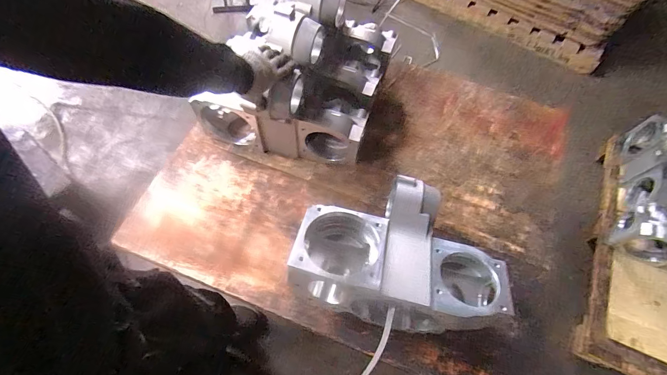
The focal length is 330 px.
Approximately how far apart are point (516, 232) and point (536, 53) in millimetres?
1464

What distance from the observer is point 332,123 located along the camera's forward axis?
84.5 centimetres

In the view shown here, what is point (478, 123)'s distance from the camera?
1.05m

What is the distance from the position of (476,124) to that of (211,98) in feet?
2.59

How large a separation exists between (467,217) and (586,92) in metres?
1.50

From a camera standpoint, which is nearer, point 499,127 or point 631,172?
point 499,127

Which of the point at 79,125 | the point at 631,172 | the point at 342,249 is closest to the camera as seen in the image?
the point at 342,249

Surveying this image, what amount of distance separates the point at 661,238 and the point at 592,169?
0.45 meters

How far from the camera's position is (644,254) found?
1217 mm

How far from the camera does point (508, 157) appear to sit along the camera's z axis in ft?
3.26

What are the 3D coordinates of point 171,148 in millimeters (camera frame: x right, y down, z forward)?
(-753, -182, 1538)

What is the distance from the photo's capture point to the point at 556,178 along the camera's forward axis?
3.171 feet

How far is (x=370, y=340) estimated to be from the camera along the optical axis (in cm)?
74.3

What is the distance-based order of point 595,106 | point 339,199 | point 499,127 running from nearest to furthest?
point 339,199 → point 499,127 → point 595,106

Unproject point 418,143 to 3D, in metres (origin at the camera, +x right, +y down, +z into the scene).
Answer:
(0.259, -0.136, 1.011)

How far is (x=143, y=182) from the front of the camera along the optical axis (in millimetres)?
1495

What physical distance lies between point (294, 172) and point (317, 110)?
0.652 feet

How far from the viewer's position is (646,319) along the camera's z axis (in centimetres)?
115.1

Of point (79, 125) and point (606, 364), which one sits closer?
point (606, 364)

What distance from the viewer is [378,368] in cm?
113.8

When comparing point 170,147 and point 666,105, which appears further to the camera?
point 666,105

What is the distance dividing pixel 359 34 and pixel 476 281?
755 mm

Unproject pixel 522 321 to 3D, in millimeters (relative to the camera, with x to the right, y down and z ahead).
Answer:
(454, 322, 793)
